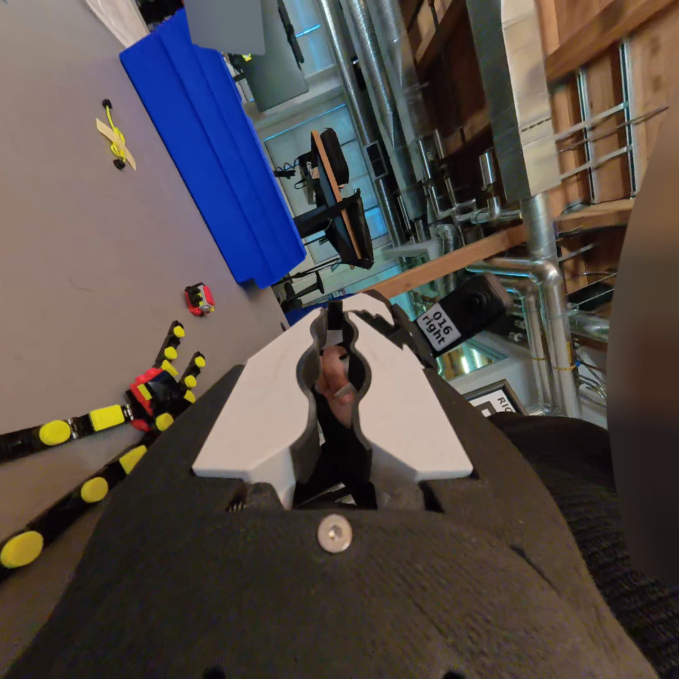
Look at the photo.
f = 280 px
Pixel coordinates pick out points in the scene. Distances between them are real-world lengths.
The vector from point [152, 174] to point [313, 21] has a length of 714 centimetres.
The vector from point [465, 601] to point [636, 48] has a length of 356 centimetres.
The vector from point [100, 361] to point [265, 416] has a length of 11 centimetres.
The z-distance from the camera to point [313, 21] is 495 centimetres.
